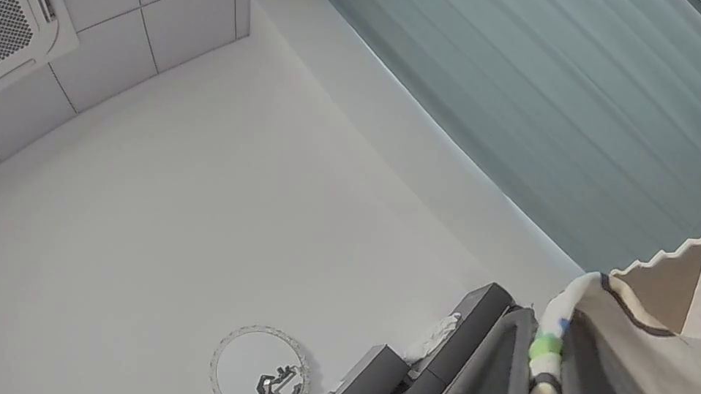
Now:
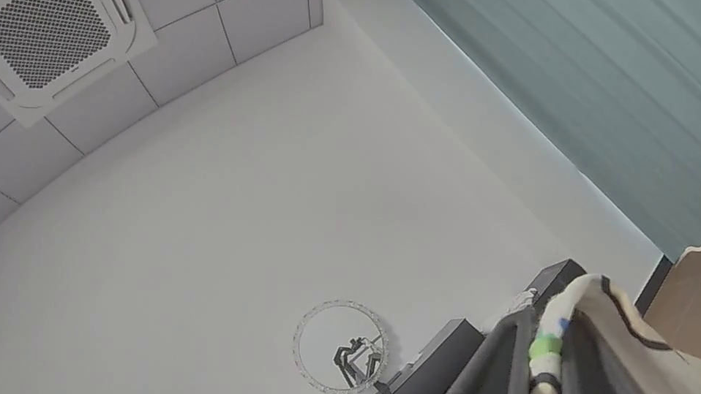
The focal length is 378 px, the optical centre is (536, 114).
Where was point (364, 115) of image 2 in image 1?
[286, 133]
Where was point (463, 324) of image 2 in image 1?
[385, 350]
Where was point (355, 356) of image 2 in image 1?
[282, 385]
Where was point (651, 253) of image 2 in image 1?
[577, 275]
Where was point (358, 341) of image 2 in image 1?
[286, 370]
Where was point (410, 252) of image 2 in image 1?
[330, 276]
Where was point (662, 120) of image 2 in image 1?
[585, 145]
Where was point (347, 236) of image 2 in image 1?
[265, 258]
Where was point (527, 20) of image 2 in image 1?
[454, 42]
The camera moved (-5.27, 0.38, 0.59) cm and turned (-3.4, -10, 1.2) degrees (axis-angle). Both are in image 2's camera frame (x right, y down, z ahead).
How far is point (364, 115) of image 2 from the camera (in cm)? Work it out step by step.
In image 1: (286, 133)
Lens distortion: too large to triangulate
Depth ≈ 234.5 cm
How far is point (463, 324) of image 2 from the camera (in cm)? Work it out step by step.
In image 1: (385, 350)
Lens distortion: too large to triangulate
Depth ≈ 165.6 cm
